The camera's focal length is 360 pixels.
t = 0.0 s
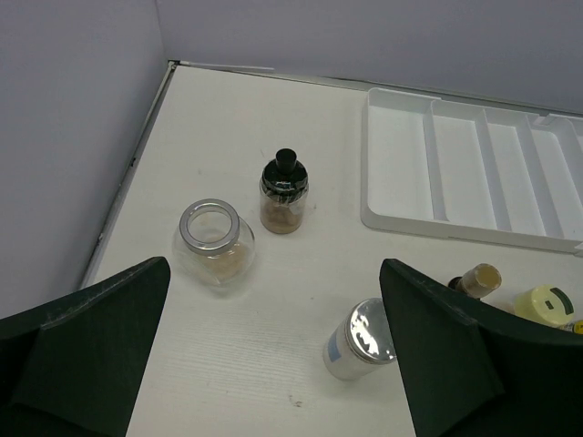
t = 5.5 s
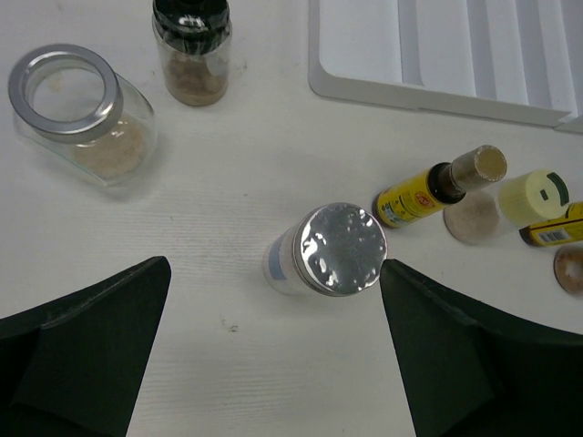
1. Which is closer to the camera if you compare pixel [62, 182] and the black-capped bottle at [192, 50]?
black-capped bottle at [192, 50]
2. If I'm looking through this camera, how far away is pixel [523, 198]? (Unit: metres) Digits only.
0.306
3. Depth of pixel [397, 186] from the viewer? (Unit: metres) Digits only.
0.342
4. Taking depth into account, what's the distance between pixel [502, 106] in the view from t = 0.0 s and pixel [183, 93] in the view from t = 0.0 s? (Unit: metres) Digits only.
0.632
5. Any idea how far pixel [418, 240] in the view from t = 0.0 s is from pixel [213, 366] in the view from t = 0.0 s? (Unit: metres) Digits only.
0.338
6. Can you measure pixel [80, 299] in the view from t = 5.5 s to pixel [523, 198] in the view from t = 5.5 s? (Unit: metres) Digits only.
0.338
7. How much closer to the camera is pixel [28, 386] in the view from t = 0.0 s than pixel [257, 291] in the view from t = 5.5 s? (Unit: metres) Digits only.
0.271
